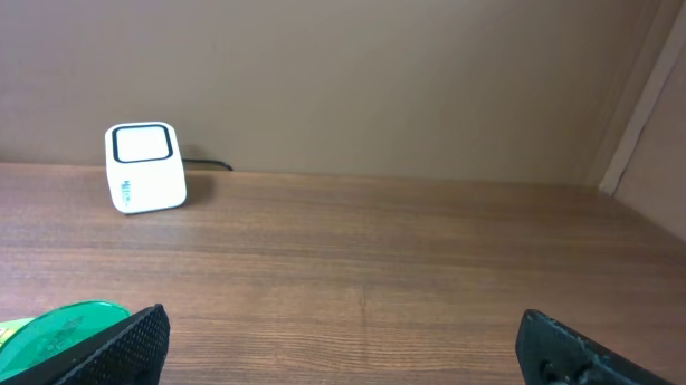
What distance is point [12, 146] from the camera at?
58.4 cm
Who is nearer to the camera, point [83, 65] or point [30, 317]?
point [30, 317]
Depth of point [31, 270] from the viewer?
36.5 cm
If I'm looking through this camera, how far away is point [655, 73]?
58.9 cm
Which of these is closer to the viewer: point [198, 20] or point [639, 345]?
point [639, 345]
